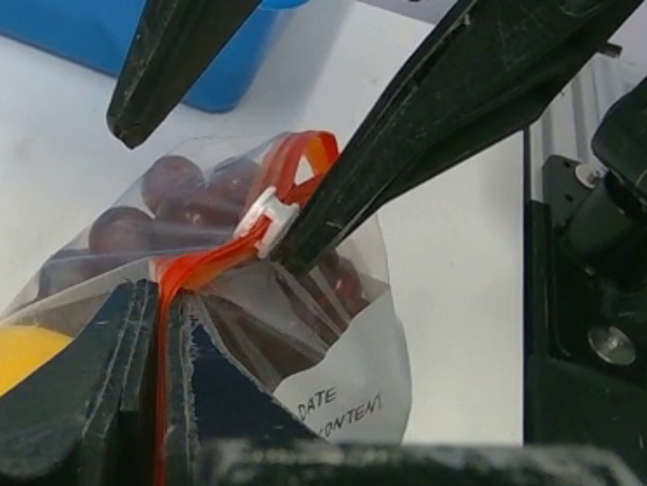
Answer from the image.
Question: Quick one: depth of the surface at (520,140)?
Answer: ~0.656 m

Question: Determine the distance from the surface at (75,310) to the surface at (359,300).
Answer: ~0.070 m

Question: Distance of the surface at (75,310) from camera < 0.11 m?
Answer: no

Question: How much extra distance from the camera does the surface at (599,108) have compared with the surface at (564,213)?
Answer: ~0.124 m

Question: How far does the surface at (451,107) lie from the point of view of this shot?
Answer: ~0.146 m

